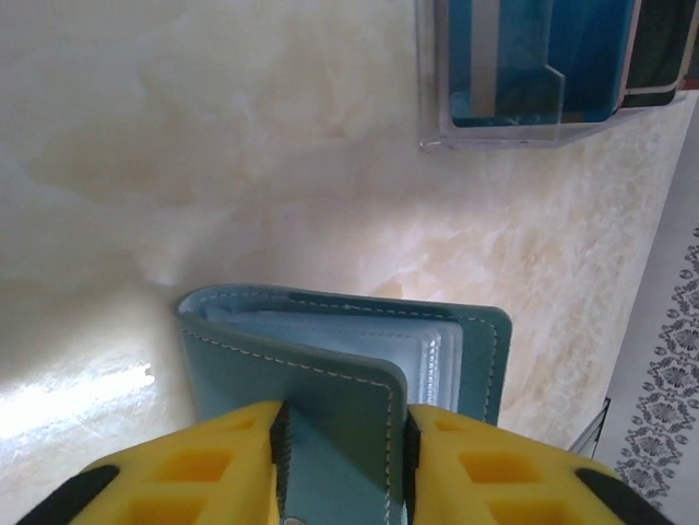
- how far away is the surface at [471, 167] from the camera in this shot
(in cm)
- 20 centimetres
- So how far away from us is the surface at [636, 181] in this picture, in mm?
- 430 millimetres
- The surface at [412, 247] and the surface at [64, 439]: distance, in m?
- 0.14 metres
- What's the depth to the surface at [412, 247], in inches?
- 7 inches
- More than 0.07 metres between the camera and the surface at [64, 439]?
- yep
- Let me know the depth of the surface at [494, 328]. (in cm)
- 11 centimetres
